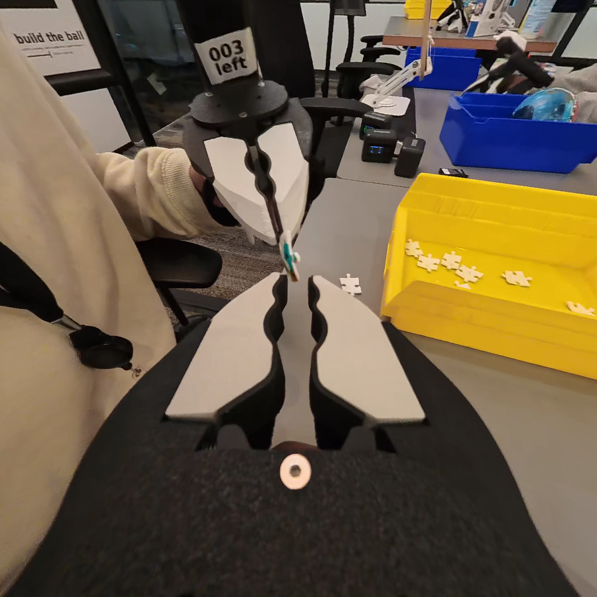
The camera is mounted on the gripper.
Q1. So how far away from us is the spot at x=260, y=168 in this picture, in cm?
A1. 19.1 centimeters

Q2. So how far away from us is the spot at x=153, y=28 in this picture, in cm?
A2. 280.8 centimeters

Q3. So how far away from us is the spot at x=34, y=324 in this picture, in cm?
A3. 17.6 centimeters

